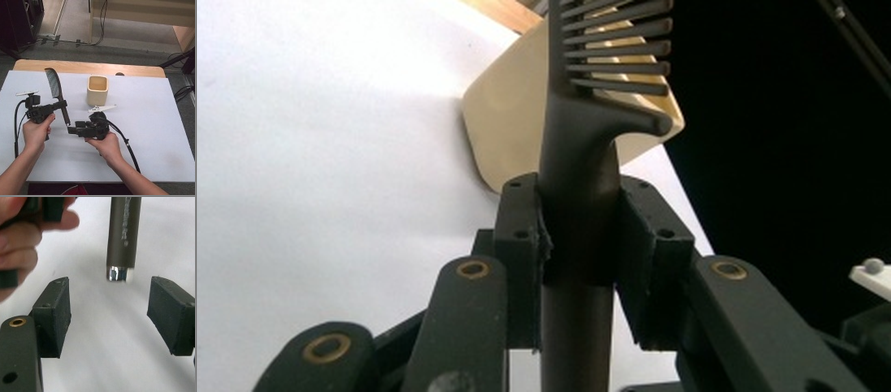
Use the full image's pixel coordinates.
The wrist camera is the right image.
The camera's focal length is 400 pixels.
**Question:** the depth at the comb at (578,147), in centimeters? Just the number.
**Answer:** 9.1

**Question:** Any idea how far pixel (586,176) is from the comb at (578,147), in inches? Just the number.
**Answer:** 0.3

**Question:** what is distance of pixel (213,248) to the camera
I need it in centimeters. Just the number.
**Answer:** 13.5

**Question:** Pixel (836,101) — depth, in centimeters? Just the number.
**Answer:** 105.1

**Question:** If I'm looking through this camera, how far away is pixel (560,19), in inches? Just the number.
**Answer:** 3.7

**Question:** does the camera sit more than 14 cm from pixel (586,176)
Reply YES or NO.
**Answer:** NO

